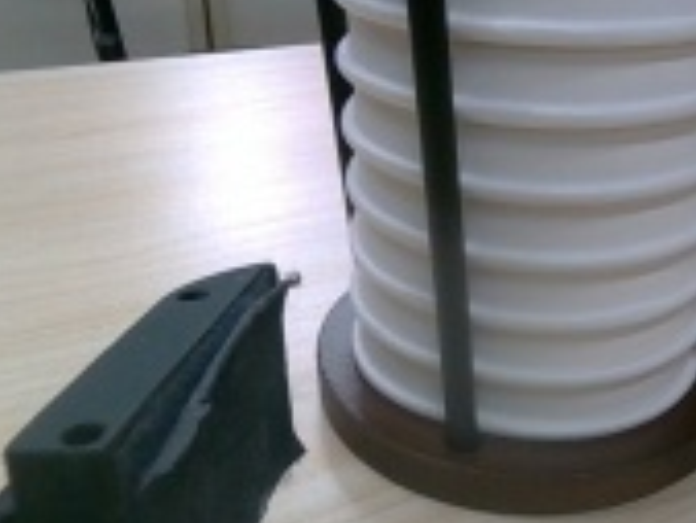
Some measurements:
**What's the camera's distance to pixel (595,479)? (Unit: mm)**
About 181 mm

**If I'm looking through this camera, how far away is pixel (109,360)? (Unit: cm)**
About 8 cm

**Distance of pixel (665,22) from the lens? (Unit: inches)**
About 6 in

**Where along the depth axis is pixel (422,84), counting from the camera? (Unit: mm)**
About 154 mm

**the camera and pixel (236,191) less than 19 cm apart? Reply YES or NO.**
NO

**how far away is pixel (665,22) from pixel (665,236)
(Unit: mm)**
About 44 mm

